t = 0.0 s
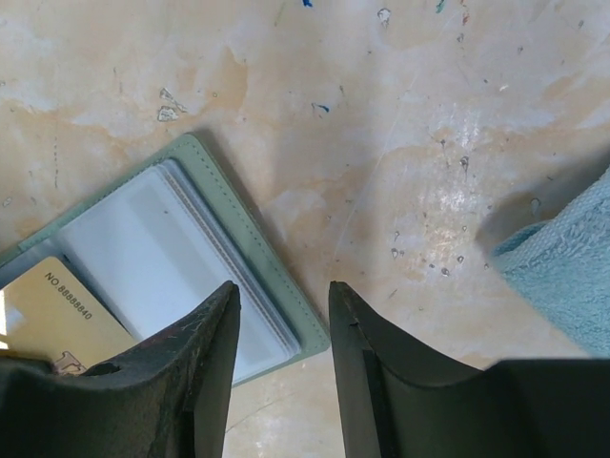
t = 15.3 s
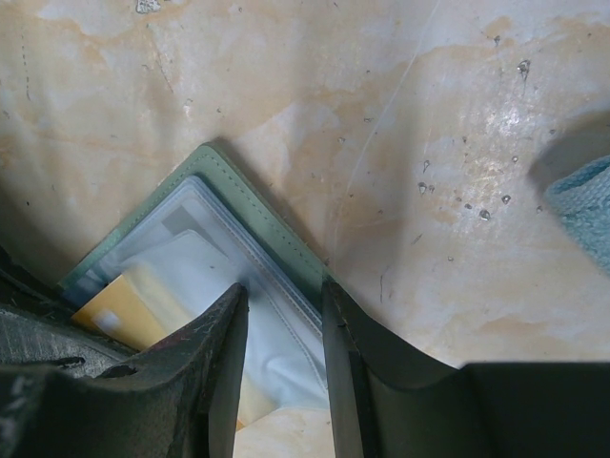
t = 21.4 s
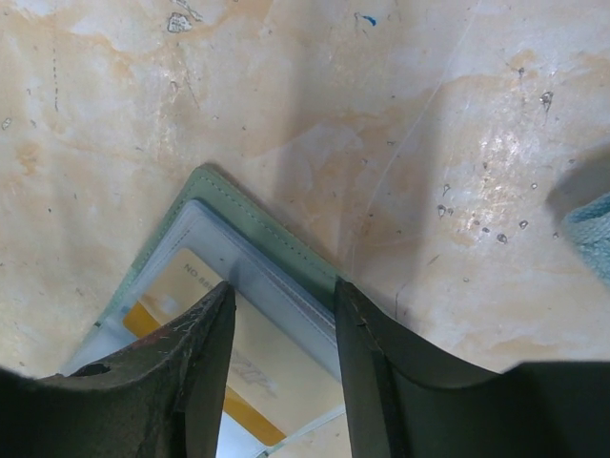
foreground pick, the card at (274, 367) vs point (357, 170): Point (357, 170)
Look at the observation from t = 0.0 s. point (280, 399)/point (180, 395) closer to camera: Point (180, 395)
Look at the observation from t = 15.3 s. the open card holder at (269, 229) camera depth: 5.7 inches
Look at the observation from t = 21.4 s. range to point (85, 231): 6.7 inches
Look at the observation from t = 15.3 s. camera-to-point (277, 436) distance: 7.7 inches
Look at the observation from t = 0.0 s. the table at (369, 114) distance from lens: 5.7 inches
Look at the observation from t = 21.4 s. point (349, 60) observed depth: 4.8 inches
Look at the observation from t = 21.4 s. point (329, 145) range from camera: 5.2 inches
